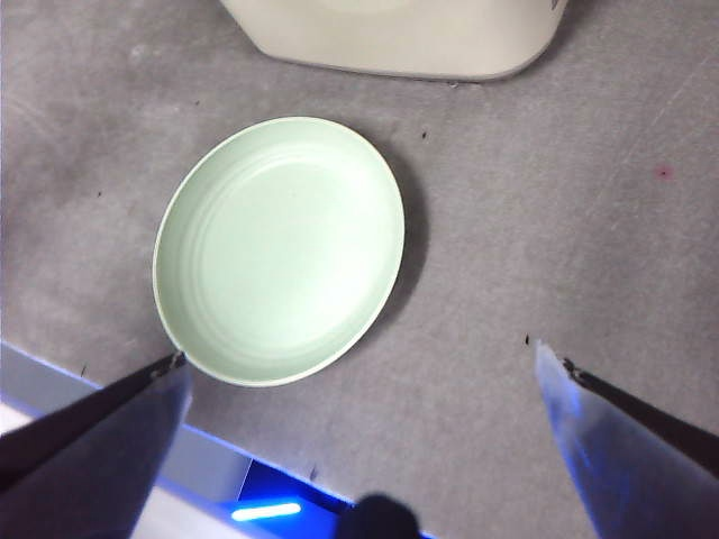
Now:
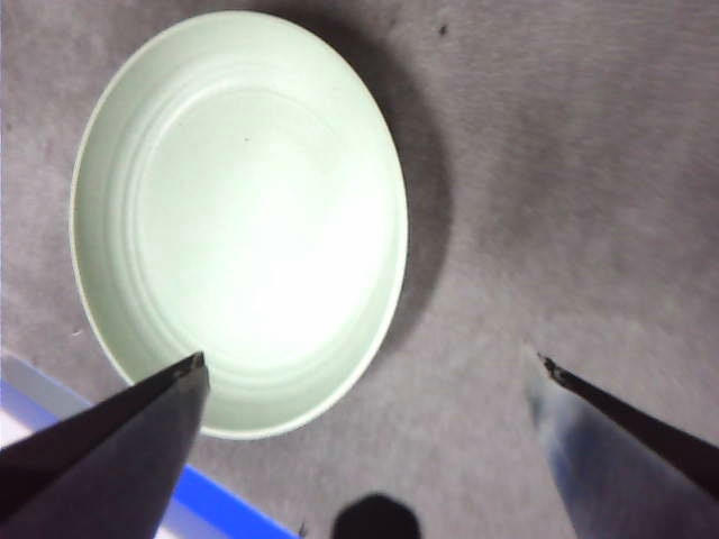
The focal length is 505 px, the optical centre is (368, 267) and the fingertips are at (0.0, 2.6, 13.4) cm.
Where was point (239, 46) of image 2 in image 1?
[297, 138]
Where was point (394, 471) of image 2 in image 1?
[388, 409]
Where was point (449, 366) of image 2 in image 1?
[428, 330]
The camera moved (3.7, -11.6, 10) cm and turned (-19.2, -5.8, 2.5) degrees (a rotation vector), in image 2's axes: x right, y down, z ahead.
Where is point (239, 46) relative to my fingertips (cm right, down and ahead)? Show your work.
Match in image 1: (297, 138)
Lens distortion: small
With the camera's turn undone = (297, 138) rotated by (19.2, 5.8, -2.5) degrees = (331, -62)
Parallax in y = -62 − 46 = -108 px
Pixels from centre = -62 − 267 = -329 px
Depth = (focal length × move down − pixels from centre × move ahead) / parallax = (505 × (-11.6) − (-329) × 10) / (-108) = (-5858 − (-3290)) / (-108) = -2568 / (-108) = 23.8 cm
Right of the camera = (x − centre x) × depth / focal length = (239 − 368) × 23.8 / 505 = -6.1 cm
Down from the camera = (y − centre y) × depth / focal length = (46 − 267) × 23.8 / 505 = -10.4 cm
Offset = (right, down, depth) − fingertips = (-6.1, -10.4, 23.8) − (0.0, 2.6, 13.4) = (-6.1, -13.0, 10.4) cm
Between the fingers? no
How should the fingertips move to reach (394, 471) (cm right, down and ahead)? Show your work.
Match in image 1: (388, 409)
Lens distortion: small
With the camera's turn undone = (388, 409) rotated by (19.2, 5.8, -2.5) degrees = (441, 234)
Parallax in y = 234 − 471 = -237 px
Pixels from centre = 234 − 267 = -33 px
Depth = (focal length × move down − pixels from centre × move ahead) / parallax = (505 × (-11.6) − (-33) × 10) / (-237) = (-5858 − (-330)) / (-237) = -5528 / (-237) = 23.3 cm
Right of the camera = (x − centre x) × depth / focal length = (394 − 368) × 23.3 / 505 = 1.2 cm
Down from the camera = (y − centre y) × depth / focal length = (471 − 267) × 23.3 / 505 = 9.4 cm
Offset = (right, down, depth) − fingertips = (1.2, 9.4, 23.3) − (0.0, 2.6, 13.4) = (1.2, 6.8, 9.9) cm
Between the fingers? no
